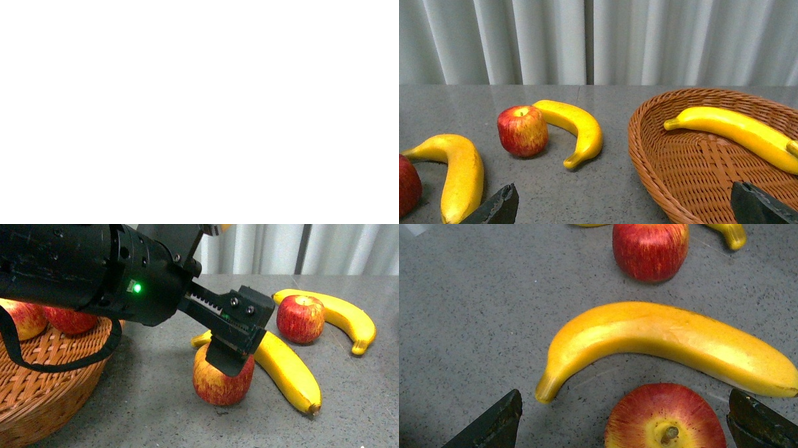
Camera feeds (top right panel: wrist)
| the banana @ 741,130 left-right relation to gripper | Right. |
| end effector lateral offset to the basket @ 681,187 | Right 93 millimetres. |
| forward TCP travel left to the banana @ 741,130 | 245 millimetres. |
